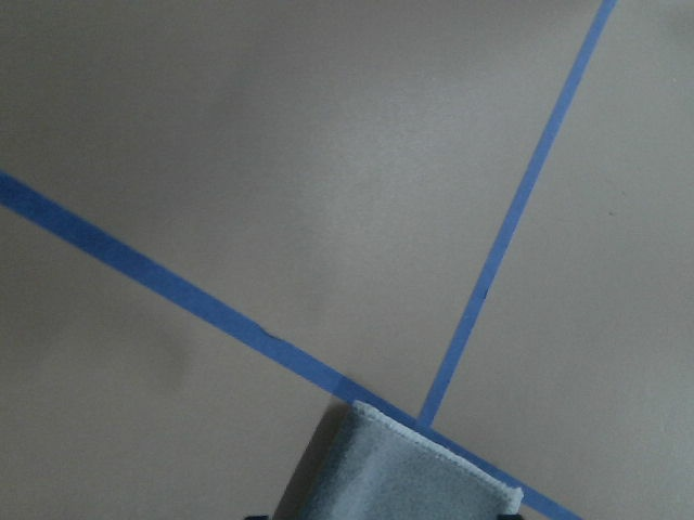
**Tell me the distance from the camera to the spot at pixel (x=318, y=493).
(A) 23 cm
(B) 7 cm
(C) 12 cm**
(A) 23 cm

**Compare the depth of the spot at pixel (x=672, y=174) and the spot at pixel (x=191, y=399); which is closer to the camera?
(A) the spot at pixel (x=191, y=399)
(B) the spot at pixel (x=672, y=174)**
(A) the spot at pixel (x=191, y=399)

**Which sits closer to the camera, the spot at pixel (x=194, y=31) or the spot at pixel (x=473, y=450), in this frame?
(A) the spot at pixel (x=473, y=450)
(B) the spot at pixel (x=194, y=31)**
(B) the spot at pixel (x=194, y=31)

